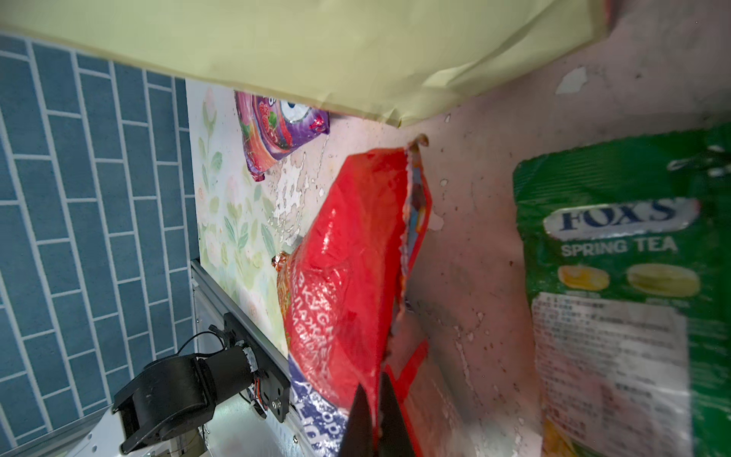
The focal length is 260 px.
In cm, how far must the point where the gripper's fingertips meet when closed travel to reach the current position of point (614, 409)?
9.8

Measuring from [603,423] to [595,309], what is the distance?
0.043 meters

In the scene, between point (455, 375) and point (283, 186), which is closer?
point (455, 375)

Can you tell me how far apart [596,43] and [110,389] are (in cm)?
88.0

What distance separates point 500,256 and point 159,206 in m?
0.621

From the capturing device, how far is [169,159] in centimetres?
50.5

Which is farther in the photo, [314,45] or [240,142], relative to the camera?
[240,142]

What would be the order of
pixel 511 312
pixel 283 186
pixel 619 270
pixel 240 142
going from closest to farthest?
pixel 619 270, pixel 511 312, pixel 283 186, pixel 240 142

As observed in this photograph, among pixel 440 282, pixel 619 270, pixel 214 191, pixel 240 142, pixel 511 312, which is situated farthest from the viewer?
pixel 214 191

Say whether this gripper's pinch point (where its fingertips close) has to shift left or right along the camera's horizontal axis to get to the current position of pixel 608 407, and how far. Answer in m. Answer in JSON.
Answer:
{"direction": "right", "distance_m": 0.096}

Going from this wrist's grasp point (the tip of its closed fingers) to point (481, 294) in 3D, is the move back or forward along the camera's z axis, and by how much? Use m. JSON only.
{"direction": "forward", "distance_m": 0.065}

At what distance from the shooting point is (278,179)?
0.980 feet

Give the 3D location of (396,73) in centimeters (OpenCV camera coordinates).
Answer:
(1.1, -5.9, 10.0)

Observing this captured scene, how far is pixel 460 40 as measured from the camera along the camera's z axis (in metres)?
0.083

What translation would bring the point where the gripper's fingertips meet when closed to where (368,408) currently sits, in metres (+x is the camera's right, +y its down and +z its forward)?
(-0.001, -0.003, -0.019)

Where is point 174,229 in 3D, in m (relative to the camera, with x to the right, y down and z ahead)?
(-0.415, -0.014, 0.546)

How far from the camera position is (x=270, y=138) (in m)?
0.238

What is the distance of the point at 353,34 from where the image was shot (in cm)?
7.2

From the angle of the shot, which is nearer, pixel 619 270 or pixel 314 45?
pixel 314 45

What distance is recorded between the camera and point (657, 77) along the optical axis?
0.101m

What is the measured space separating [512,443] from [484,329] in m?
0.069

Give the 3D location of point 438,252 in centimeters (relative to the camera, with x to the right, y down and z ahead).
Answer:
(4.8, 1.0, 17.6)

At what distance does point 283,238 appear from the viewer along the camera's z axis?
310 mm

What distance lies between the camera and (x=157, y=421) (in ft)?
0.925

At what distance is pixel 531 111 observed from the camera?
0.129 m

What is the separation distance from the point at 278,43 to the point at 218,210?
1.413 ft
